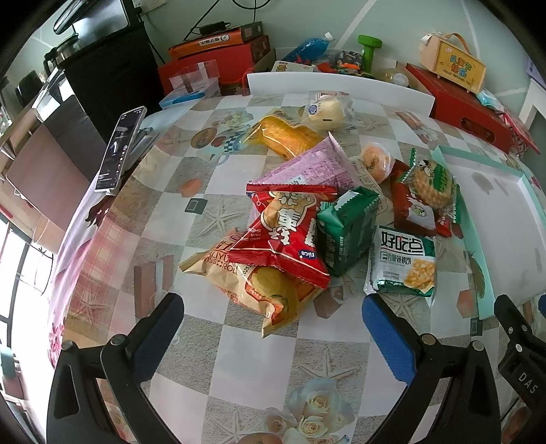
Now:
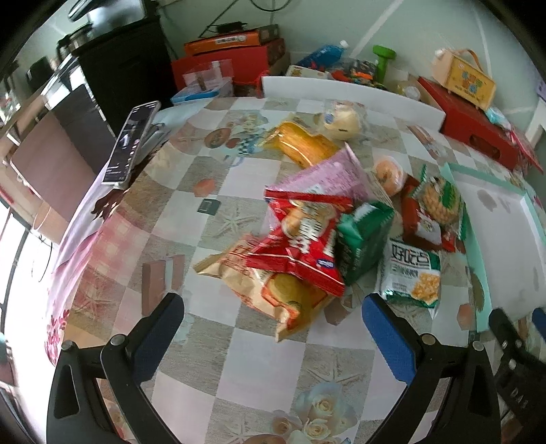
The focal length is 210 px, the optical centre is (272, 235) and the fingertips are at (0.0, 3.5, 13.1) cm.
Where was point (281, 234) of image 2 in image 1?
[260, 226]
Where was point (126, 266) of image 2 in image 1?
[118, 270]
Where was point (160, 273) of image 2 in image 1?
[151, 275]
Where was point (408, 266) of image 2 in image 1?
[400, 253]
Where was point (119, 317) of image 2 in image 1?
[114, 320]
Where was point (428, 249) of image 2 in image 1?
[421, 235]
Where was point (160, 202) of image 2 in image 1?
[148, 205]
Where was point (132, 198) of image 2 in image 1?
[121, 203]
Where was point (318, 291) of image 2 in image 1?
[304, 284]
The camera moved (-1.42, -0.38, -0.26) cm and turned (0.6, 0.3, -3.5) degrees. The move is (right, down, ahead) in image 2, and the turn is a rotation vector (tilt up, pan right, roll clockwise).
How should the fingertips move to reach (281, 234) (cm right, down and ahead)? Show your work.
Match in image 1: (260, 226)
Lens distortion: small
With the camera's turn undone = (260, 226) rotated by (-0.6, -0.3, 3.5) degrees = (259, 227)
Shift in x = 259 − 281 = -22 px
Pixels from centre = 259 − 272 = -13 px
Depth = (focal length × move right − pixels from centre × move ahead) / shift = (210 × (-1.42) − (-13) × (-0.26)) / (-22) = (-298.2 − 3.38) / (-22) = -301.58 / (-22) = 13.7 cm
Right of the camera = (x − centre x) × depth / focal length = (281 − 272) × 13.7 / 210 = 0.6 cm
Down from the camera = (y − centre y) × depth / focal length = (234 − 235) × 13.7 / 210 = -0.1 cm
From the fingertips = (right, down, depth) − fingertips = (0.6, -0.1, 13.7) − (0.0, 3.5, 13.1) = (0.6, -3.6, 0.6) cm
If I closed now, would that point be between the fingertips? no
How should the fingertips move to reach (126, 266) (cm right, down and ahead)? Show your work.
Match in image 1: (118, 270)
Lens distortion: too large to triangulate
Depth ≈ 18.6 cm
Right of the camera ≈ -15.8 cm
Down from the camera ≈ 3.4 cm
From the fingertips = (right, down, depth) − fingertips = (-15.8, 3.4, 18.6) − (0.0, 3.5, 13.1) = (-15.8, -0.1, 5.5) cm
If I closed now, would that point be between the fingertips? no
